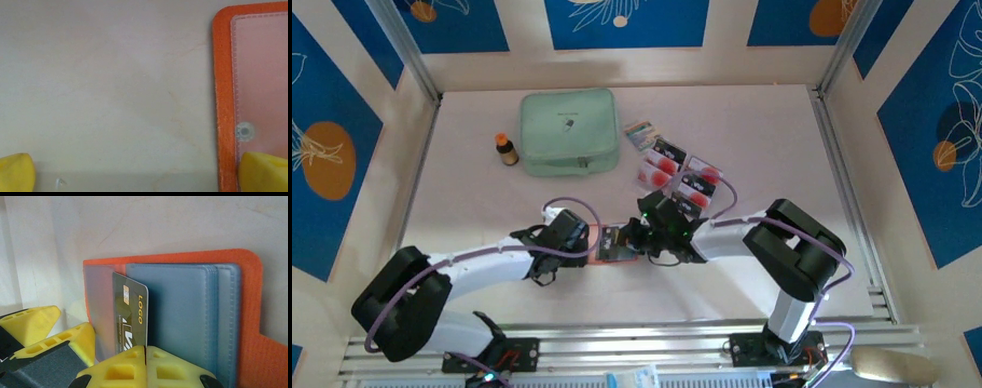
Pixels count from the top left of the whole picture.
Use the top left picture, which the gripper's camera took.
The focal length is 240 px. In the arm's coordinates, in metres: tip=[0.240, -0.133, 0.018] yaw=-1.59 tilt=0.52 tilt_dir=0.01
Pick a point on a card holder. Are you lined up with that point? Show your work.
Card holder: at (224, 114)
Where the gripper would land: (136, 161)
Gap right in the image ≈ 0.037 m
Gap up in the image ≈ 0.020 m
Image right, in the arm's axes = (cos(yaw), sin(yaw)) = (cos(-1.59), sin(-1.59)) = (-0.019, -1.000)
Image up, in the arm's axes = (-sin(yaw), cos(yaw)) = (1.000, -0.019)
Move = gap right · image right + gap up · image up = 0.037 · (-0.019, -1.000) + 0.020 · (1.000, -0.019) = (0.019, -0.037) m
Goal = tip + move = (0.240, -0.133) + (0.019, -0.037) = (0.259, -0.170) m
Distance to move = √(0.019² + (-0.037)²) = 0.042 m
Lined up (within 0.02 m)? 0.042 ≥ 0.02, so no
